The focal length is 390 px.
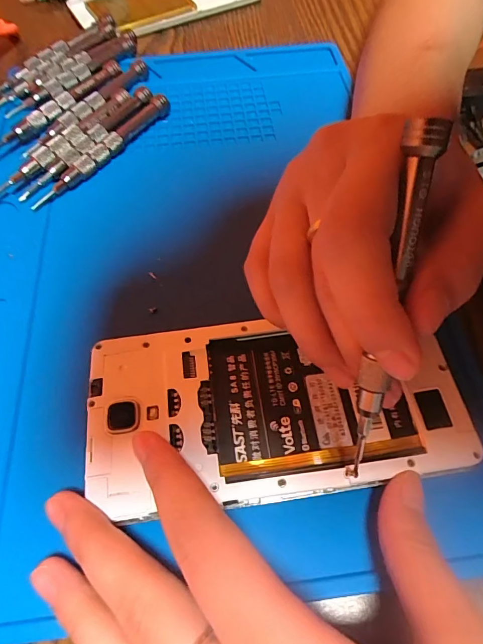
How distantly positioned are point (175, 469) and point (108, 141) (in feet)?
0.61

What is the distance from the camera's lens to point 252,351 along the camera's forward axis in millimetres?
163

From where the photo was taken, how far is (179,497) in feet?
0.37

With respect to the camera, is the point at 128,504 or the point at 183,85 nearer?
the point at 128,504

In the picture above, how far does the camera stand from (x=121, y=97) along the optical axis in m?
0.24

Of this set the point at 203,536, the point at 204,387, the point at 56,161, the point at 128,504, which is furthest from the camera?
the point at 56,161

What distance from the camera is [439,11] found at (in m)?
0.21

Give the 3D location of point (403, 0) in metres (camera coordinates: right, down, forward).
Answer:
(0.093, -0.184, 0.225)

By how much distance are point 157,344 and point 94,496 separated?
59 millimetres

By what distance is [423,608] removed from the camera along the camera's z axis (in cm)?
10.4

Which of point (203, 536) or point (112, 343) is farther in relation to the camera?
point (112, 343)

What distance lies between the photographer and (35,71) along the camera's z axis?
25.4 cm

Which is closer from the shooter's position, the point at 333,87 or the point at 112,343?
the point at 112,343

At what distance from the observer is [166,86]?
0.854 ft

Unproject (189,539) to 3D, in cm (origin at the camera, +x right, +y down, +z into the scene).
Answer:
(-1.4, 5.7, 10.3)

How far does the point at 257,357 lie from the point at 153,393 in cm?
4.4

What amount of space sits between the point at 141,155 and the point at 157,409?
15.7cm

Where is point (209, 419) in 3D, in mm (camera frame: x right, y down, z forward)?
(-12, 37, 147)

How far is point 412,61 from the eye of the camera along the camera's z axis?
192 millimetres

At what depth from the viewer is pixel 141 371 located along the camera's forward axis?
0.15m

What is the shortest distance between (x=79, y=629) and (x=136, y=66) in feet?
0.96

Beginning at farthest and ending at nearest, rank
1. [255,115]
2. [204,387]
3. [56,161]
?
[255,115] → [56,161] → [204,387]
